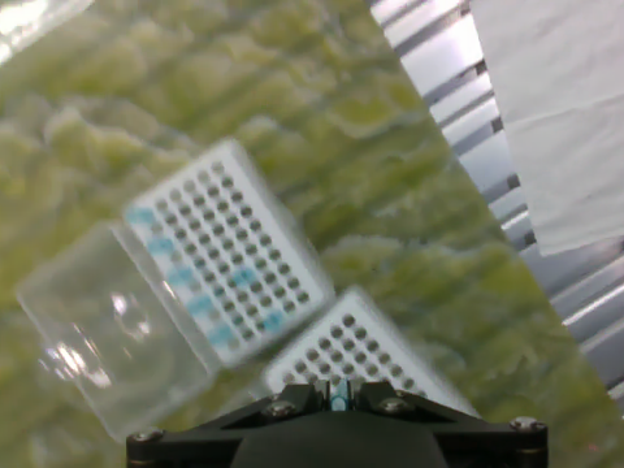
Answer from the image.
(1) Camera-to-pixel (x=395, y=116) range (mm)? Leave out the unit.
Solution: 413
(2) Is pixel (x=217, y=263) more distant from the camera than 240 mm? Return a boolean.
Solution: true
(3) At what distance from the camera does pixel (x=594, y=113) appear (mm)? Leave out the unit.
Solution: 402
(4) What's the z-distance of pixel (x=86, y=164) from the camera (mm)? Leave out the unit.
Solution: 434
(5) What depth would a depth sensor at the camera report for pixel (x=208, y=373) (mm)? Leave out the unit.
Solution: 435
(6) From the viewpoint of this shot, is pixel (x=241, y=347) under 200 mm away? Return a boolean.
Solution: false
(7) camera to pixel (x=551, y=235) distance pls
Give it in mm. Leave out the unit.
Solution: 410
